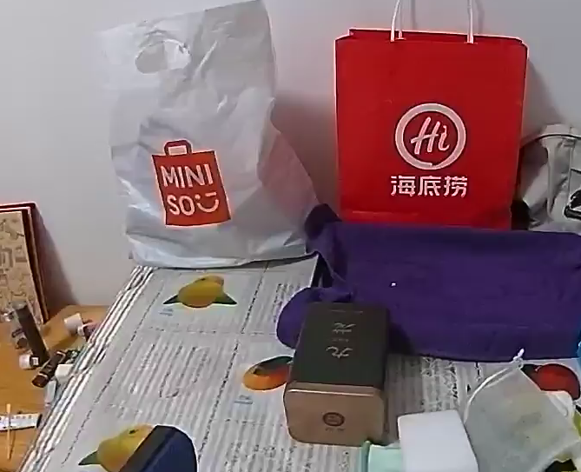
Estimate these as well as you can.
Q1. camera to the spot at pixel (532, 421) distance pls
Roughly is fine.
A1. 33 centimeters

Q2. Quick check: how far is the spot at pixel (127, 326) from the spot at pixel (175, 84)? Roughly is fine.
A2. 27 centimeters

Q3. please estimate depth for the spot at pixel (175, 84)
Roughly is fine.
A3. 55 centimeters

